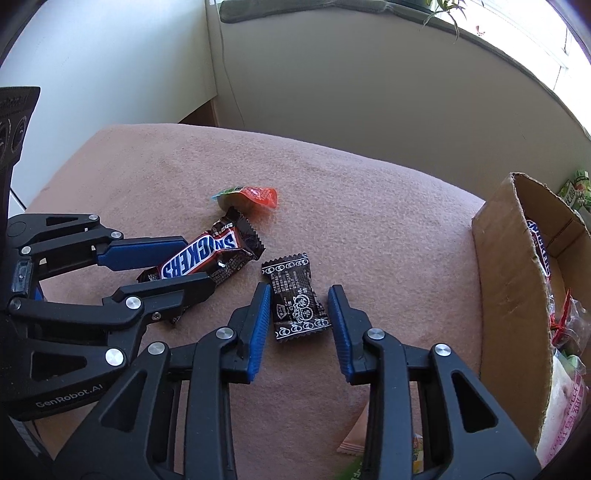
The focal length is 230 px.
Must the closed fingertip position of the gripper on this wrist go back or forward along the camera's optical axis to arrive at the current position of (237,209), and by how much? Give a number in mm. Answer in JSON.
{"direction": "forward", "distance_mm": 20}

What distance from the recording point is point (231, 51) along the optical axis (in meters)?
0.460

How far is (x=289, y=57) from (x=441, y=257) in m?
0.564

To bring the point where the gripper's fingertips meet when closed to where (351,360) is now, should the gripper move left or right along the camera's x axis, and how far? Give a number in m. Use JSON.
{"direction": "right", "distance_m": 0.018}

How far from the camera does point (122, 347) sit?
56mm

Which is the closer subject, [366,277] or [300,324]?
[300,324]

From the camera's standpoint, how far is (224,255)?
0.395 feet

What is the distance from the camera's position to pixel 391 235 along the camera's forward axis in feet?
0.484

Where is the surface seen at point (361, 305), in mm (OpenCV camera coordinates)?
(36, 41, 121)

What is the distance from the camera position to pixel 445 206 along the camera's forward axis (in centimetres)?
16.1

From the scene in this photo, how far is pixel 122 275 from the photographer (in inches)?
4.99

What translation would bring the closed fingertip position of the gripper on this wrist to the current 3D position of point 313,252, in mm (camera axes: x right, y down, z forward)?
(9, -24, 11)

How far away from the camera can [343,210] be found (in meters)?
0.160

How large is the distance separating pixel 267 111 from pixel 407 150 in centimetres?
41.3

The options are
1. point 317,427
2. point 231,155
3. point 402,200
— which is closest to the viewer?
point 317,427

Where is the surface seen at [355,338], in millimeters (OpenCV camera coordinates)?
(22, 39, 76)

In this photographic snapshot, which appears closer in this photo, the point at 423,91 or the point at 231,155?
the point at 231,155

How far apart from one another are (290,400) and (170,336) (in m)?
0.076

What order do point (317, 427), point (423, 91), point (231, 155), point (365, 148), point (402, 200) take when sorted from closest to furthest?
point (317, 427) → point (402, 200) → point (231, 155) → point (423, 91) → point (365, 148)

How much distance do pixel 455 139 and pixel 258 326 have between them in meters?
0.637

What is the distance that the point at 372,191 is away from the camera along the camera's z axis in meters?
0.172

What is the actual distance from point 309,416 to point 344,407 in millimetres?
18

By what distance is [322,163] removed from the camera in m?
0.189

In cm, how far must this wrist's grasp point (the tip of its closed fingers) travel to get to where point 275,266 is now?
2.2

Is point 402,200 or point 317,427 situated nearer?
point 317,427

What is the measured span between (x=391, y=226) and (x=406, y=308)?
0.060 meters

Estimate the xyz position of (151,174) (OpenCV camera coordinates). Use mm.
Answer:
(-142, -57, 185)
